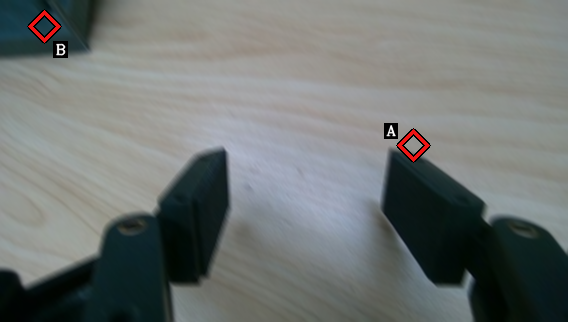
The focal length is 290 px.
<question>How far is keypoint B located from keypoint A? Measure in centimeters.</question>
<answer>21.2 cm.</answer>
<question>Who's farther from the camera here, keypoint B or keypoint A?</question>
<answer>Keypoint B.</answer>
